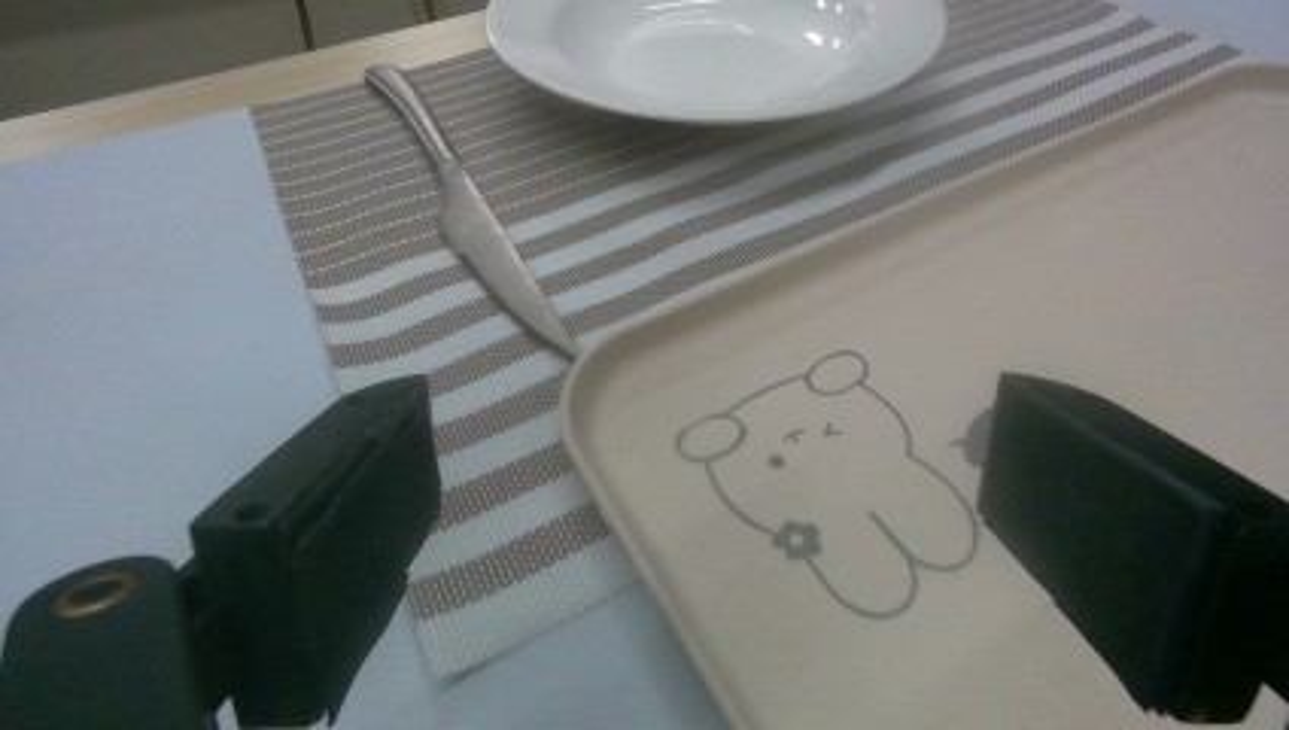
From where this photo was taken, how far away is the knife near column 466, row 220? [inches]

It's about 10.0in away.

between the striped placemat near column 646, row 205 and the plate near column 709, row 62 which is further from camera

Farther: the plate

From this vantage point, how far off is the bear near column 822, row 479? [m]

Close to 0.183m.

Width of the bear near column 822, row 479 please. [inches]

Around 2.8in across.

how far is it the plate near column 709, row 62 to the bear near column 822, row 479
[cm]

Around 23.4cm, point to point.

